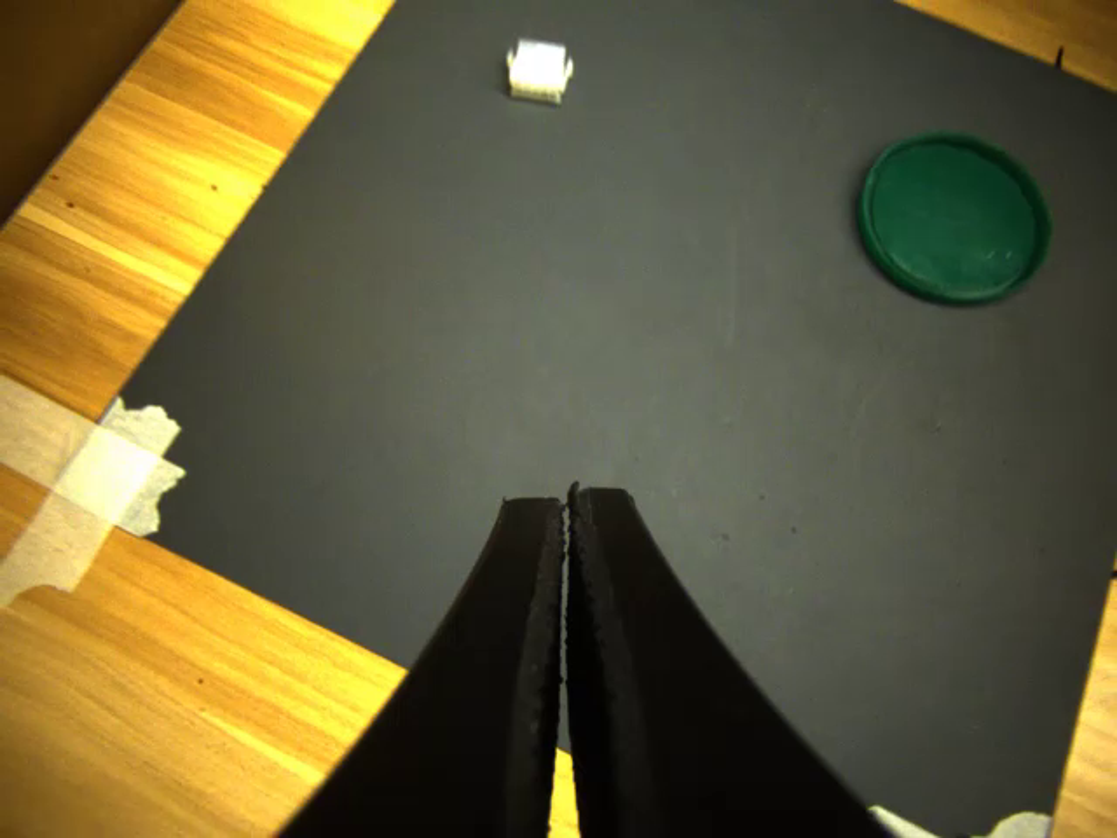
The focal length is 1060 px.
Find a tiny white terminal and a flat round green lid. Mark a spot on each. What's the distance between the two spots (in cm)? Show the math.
Tiny white terminal: at (538, 72), depth: about 40.5 cm
Flat round green lid: at (955, 217), depth: about 39.7 cm
Gap in the image plane: about 16.5 cm
Depth gap = 40.5 - 39.7 = 0.8 cm
Straight-line distance = sqrt(gap in the image plane^2 + depth gap^2) = sqrt(16.5^2 + 0.8^2) = 16.5 cm
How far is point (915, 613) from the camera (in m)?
0.353
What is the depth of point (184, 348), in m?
0.368
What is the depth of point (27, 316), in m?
0.377
